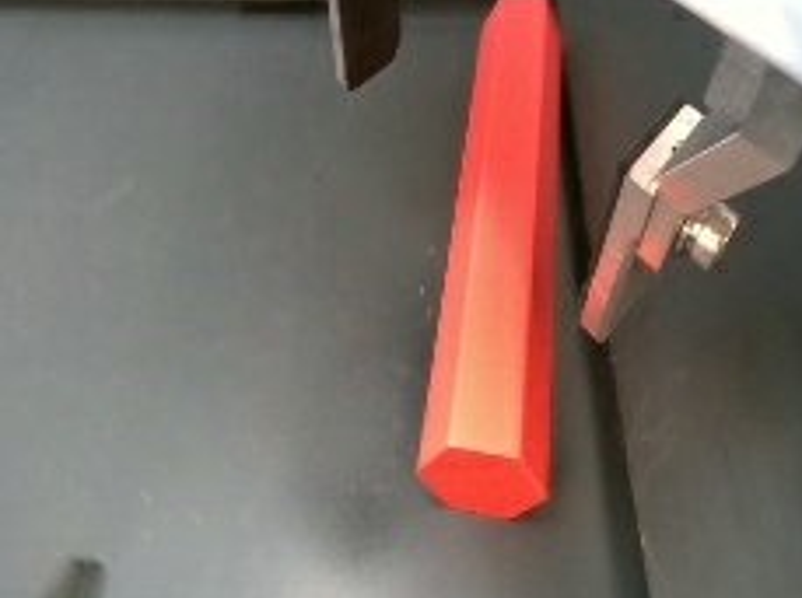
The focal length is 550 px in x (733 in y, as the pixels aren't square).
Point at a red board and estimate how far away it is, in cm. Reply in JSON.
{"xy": [488, 428], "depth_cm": 12.9}
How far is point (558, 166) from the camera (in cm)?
21.1
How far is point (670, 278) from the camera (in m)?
0.155
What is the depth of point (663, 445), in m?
0.139
